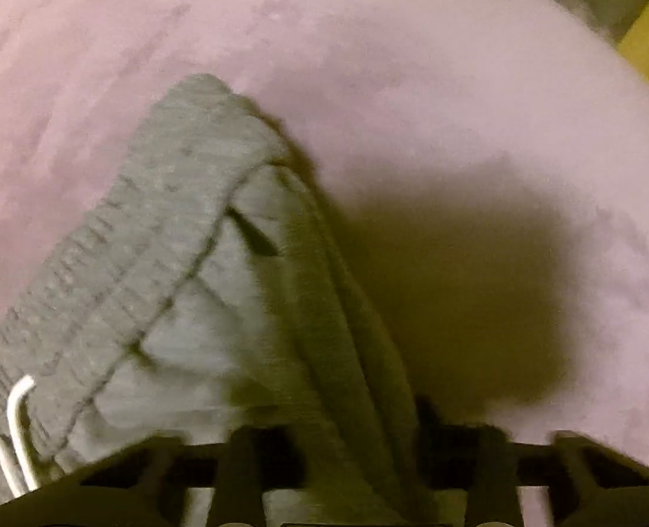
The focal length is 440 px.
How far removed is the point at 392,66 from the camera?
0.16 metres

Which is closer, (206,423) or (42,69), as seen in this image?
(206,423)

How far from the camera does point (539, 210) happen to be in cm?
14.7

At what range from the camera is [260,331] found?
0.13m

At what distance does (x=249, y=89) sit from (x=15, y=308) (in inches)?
5.00

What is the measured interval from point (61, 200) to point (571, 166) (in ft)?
0.66

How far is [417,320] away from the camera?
141mm

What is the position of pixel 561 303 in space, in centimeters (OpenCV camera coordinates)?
(8.3, 1.3, 14.1)

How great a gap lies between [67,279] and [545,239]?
175 mm

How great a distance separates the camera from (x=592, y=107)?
0.517 ft

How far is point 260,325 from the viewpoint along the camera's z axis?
0.13 m

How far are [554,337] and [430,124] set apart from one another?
0.09m

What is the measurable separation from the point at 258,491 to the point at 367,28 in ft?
0.53

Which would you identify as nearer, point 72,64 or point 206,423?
point 206,423

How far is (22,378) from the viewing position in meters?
0.14

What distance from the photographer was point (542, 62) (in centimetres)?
16.0

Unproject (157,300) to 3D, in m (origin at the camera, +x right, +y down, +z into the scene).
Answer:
(-0.054, 0.011, 0.138)

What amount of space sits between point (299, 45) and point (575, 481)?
0.17m

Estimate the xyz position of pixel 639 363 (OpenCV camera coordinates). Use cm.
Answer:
(11.9, 3.6, 13.6)

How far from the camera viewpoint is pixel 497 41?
0.16 meters
